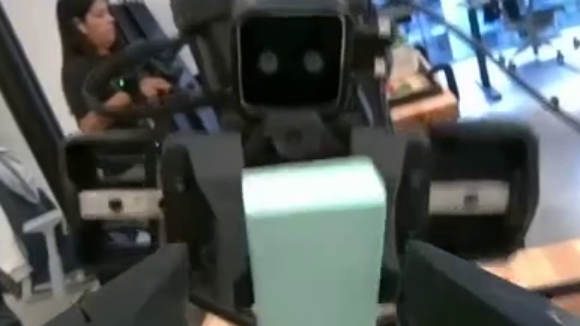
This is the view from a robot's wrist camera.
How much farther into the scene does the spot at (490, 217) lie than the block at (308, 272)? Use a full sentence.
The distance from the camera to the spot at (490, 217) exceeds that to the block at (308, 272) by 0.090 metres.
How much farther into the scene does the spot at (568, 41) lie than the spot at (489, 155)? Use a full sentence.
The distance from the camera to the spot at (568, 41) exceeds that to the spot at (489, 155) by 4.024 metres.
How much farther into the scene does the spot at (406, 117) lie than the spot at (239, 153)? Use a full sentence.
The distance from the camera to the spot at (406, 117) exceeds that to the spot at (239, 153) by 1.359 metres.
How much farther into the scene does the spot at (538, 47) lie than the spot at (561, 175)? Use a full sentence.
The distance from the camera to the spot at (538, 47) exceeds that to the spot at (561, 175) by 1.602 metres.
